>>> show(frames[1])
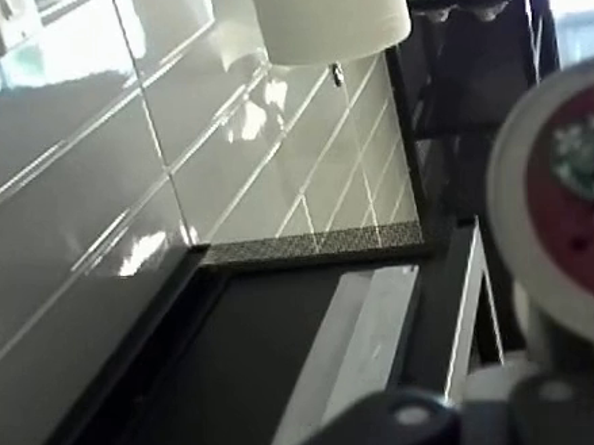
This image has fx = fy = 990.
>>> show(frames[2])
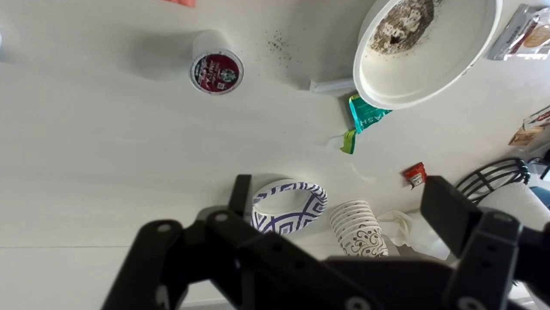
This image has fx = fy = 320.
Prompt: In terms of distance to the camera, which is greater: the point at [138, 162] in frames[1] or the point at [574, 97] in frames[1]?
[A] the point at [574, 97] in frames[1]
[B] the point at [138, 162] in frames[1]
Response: [B] the point at [138, 162] in frames[1]

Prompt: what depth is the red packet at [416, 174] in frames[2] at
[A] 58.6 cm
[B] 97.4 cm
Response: [A] 58.6 cm

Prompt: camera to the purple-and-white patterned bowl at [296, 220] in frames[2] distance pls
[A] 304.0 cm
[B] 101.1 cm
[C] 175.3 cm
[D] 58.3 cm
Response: [D] 58.3 cm

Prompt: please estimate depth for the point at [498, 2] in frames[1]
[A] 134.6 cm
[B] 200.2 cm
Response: [B] 200.2 cm

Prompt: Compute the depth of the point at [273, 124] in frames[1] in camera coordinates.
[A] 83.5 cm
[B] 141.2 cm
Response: [B] 141.2 cm

